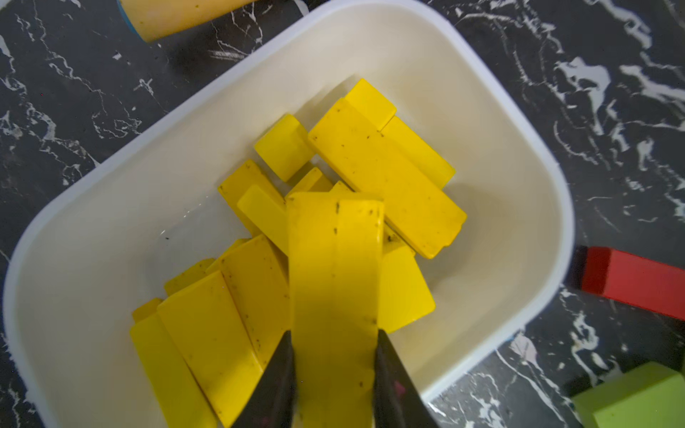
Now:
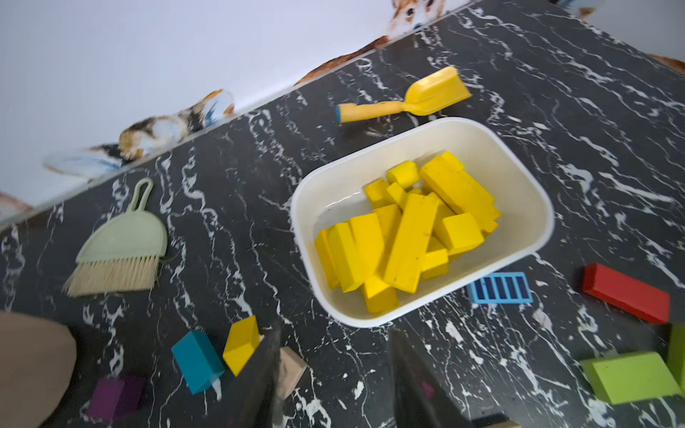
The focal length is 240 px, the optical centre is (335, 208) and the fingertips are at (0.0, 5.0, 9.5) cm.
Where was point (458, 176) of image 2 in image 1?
[381, 142]
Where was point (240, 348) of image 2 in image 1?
out of view
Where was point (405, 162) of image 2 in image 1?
[283, 120]
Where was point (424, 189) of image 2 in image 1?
[326, 173]
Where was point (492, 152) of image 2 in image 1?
[445, 68]
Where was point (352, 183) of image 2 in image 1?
[193, 178]
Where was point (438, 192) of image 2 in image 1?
[348, 183]
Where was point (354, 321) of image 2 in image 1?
out of view
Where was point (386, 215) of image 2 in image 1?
[251, 268]
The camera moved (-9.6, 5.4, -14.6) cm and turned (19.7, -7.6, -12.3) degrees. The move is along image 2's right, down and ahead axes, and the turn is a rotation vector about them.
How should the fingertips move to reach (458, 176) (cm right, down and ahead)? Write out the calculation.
Match in image 1: (381, 142)
Lens distortion: small
With the camera's turn undone = (381, 142) rotated by (-19.7, 7.6, 12.3) degrees = (418, 240)
Disparity in y = 240 - 176 = 64 px
Pixels from centre = 240 - 208 = 32 px
Depth = (focal length * move down - pixels from centre * move ahead) / disparity = (240 * 5.4 - 32 * (-14.6)) / 64 = (1296 - (-467.2)) / 64 = 1763.2 / 64 = 27.6 cm
Right of the camera: about 14.2 cm
Down from the camera: about -3.5 cm
From the fingertips = (right, down, depth) - fingertips = (14.2, -3.5, 27.6) - (0.0, 5.0, 9.5) = (14.2, -8.5, 18.1) cm
Between the fingers? no
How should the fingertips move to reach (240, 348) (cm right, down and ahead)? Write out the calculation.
Match in image 1: out of view, so can't triangulate
Depth: about 23.8 cm
Right of the camera: about -9.4 cm
Down from the camera: about 13.0 cm
From the fingertips = (right, down, depth) - fingertips = (-9.4, 13.0, 23.8) - (0.0, 5.0, 9.5) = (-9.4, 8.0, 14.3) cm
Between the fingers? no
